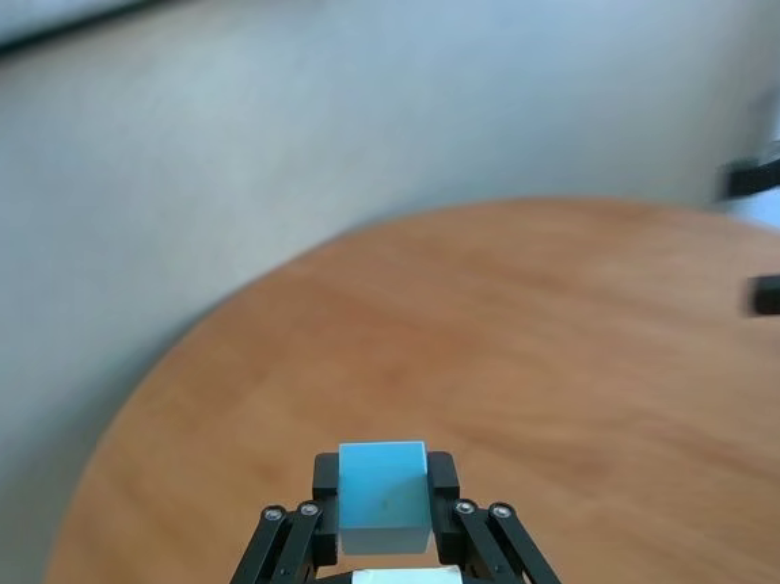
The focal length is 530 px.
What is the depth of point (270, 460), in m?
0.355
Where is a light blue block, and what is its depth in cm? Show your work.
Position in the image: (385, 518)
Edge pixels: (385, 442), (385, 553)
Size in the image = 553 - 442 = 111 px
Physical size: about 3.6 cm
Distance from the camera = focal length * physical size / size in the image = 530 * 3.6 / 111 = 17.2 cm
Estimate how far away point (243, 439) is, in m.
0.374
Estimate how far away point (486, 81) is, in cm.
57.1
